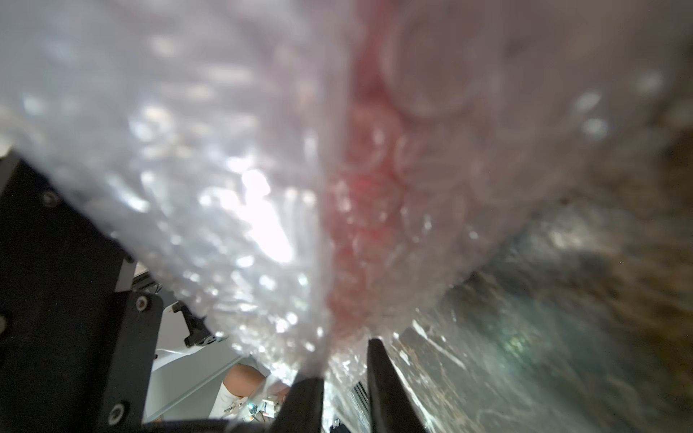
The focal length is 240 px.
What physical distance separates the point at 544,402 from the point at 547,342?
2.2 centimetres

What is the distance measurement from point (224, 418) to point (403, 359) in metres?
0.10

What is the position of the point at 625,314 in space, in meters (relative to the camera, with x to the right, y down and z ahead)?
(0.052, 0.017, 0.045)

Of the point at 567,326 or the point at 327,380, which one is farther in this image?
the point at 327,380

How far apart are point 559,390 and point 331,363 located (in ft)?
0.21

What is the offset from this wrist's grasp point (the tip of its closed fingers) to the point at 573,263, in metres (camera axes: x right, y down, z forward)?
(0.045, -0.042, -0.047)

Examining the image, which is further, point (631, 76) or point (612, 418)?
point (612, 418)

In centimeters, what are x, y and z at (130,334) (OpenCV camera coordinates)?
(-9.3, 4.8, 10.4)

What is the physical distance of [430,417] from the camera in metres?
0.15

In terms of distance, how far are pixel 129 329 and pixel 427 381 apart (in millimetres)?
144

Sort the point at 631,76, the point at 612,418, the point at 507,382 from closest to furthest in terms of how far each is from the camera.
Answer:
the point at 631,76, the point at 612,418, the point at 507,382

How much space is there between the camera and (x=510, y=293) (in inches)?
2.50

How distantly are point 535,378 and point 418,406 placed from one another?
112 mm

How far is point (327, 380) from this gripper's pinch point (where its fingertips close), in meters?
0.01

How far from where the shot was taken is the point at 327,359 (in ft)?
0.25

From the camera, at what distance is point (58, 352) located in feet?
0.28

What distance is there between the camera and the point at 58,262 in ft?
0.28

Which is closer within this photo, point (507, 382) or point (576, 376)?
point (576, 376)

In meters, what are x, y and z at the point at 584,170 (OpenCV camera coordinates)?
(0.041, -0.007, 0.041)

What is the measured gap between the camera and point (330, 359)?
0.08 metres

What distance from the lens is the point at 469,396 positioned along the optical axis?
3.94 inches

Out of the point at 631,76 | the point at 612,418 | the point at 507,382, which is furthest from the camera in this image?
the point at 507,382

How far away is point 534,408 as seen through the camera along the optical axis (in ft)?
0.24

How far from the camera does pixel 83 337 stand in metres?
0.09
